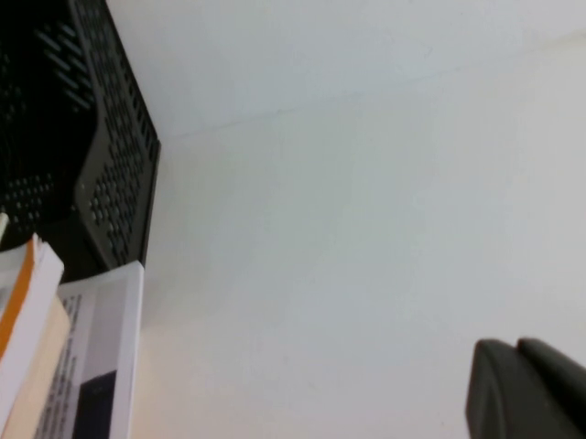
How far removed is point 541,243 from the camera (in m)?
0.354

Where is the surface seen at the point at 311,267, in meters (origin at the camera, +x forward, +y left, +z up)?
(0.379, -0.014, -0.025)

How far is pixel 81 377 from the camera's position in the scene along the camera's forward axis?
281 mm

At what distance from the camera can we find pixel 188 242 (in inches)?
16.84

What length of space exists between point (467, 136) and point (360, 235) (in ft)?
0.487

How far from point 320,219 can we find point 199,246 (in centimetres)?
9.4

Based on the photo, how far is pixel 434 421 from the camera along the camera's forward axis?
274 mm

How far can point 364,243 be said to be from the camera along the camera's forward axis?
1.273 feet

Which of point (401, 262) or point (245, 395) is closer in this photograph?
point (245, 395)

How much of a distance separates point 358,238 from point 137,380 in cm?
17.4

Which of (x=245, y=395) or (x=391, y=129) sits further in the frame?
(x=391, y=129)

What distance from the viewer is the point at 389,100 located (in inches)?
21.59

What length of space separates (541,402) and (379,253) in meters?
0.289

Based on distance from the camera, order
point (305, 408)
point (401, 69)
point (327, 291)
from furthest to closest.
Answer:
point (401, 69) > point (327, 291) > point (305, 408)

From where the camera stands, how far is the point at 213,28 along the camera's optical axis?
51.6 cm

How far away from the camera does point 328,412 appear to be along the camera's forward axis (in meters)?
0.291

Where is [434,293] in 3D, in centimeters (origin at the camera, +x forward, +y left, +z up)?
(33.9, -8.7, -3.8)

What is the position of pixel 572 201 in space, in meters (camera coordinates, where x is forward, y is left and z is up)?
(0.380, -0.191, 0.020)

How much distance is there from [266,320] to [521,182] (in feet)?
0.699

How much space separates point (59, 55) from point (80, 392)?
347 millimetres

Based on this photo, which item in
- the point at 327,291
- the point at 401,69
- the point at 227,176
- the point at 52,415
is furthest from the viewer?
the point at 401,69

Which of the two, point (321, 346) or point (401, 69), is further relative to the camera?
point (401, 69)

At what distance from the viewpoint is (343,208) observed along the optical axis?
424 millimetres
